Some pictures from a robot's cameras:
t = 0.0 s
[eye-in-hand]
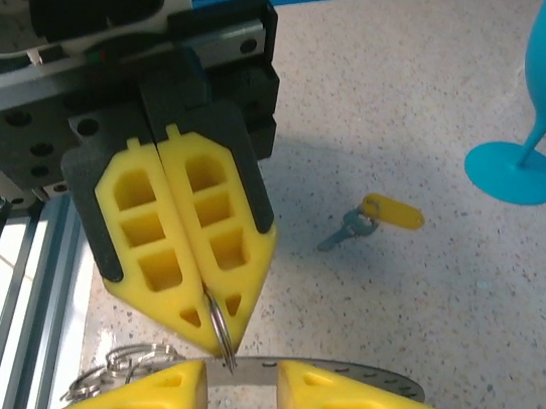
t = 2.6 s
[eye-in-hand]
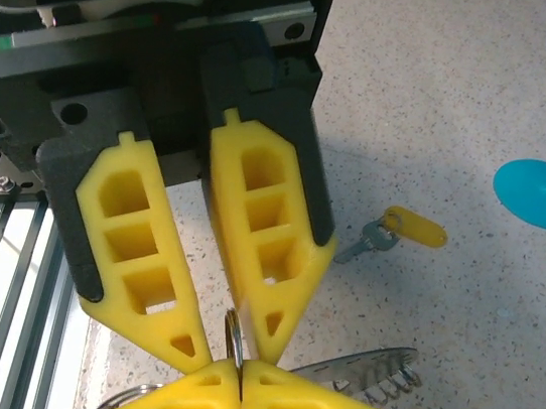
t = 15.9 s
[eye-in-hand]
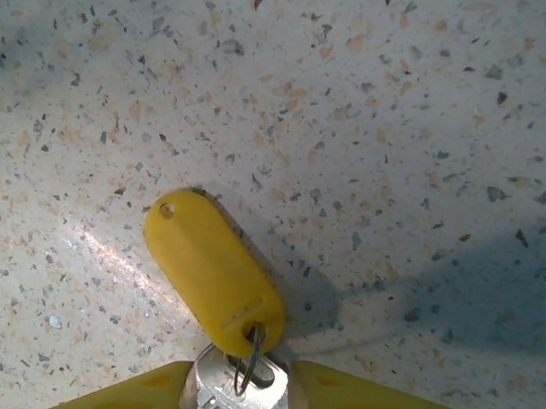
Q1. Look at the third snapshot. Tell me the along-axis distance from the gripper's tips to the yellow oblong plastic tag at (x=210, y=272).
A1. 1.8 cm

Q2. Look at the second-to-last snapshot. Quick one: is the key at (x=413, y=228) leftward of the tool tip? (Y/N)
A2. N

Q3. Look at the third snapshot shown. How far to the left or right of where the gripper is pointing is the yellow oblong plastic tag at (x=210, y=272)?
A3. left: 0.8 cm

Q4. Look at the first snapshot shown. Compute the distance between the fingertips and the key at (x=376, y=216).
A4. 25.2 cm

